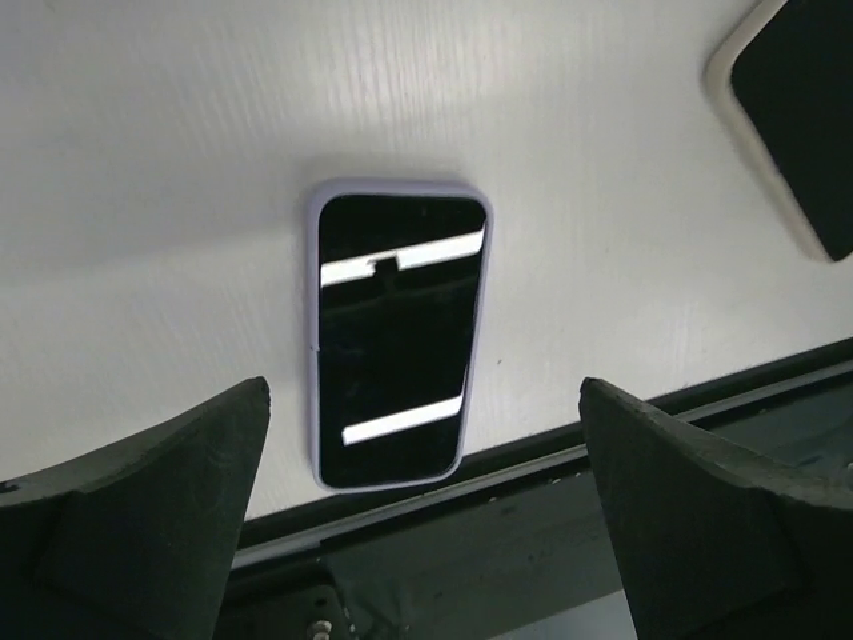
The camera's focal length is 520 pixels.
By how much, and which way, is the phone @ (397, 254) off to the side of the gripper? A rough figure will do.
1 centimetre left

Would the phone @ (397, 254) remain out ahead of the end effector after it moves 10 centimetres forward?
no

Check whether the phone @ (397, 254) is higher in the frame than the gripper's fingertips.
yes

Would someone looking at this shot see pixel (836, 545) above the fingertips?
no

